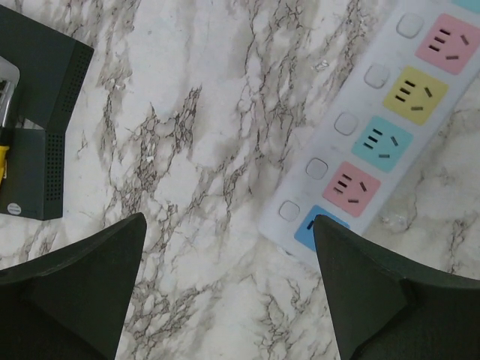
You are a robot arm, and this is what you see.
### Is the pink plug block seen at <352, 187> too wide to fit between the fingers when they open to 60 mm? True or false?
False.

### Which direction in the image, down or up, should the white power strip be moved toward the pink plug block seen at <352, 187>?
Down.

